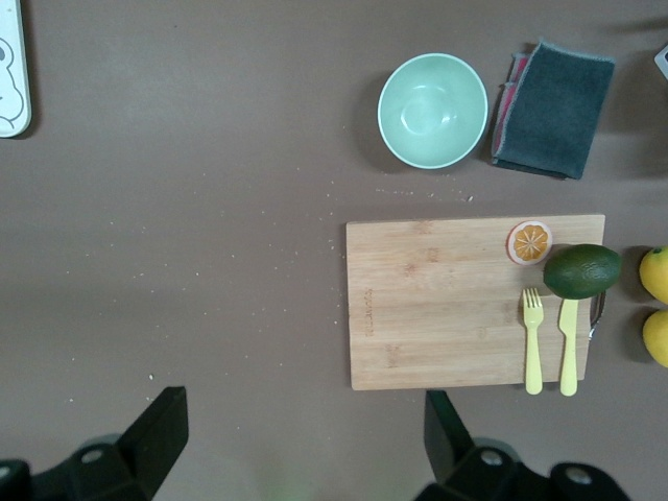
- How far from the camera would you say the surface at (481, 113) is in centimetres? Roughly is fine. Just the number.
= 44
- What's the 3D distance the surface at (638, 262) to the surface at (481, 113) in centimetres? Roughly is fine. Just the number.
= 31
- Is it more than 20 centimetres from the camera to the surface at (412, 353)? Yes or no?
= yes
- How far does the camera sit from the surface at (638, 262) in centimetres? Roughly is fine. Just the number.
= 54
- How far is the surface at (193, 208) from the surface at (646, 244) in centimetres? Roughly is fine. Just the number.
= 60
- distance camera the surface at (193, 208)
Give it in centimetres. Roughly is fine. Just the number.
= 52
